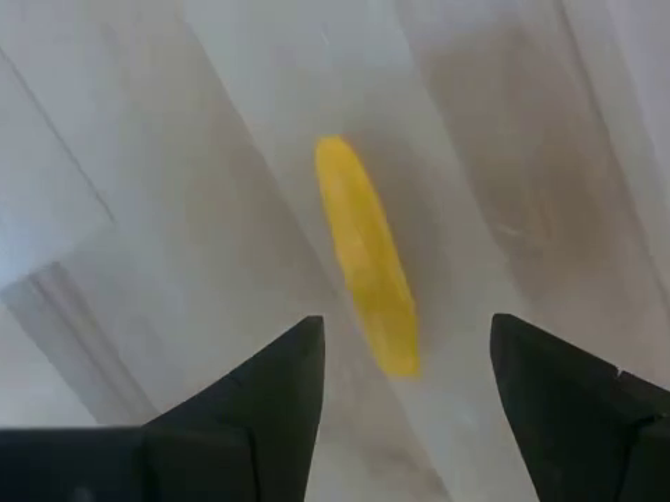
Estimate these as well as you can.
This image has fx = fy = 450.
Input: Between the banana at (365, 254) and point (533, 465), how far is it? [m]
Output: about 0.058 m
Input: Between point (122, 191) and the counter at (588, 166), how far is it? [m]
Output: about 0.120 m
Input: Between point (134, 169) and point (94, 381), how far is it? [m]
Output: about 0.067 m
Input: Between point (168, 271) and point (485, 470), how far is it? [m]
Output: about 0.112 m
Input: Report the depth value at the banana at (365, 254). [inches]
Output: about 4.4 in
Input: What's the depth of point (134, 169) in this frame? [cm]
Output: about 12.1 cm
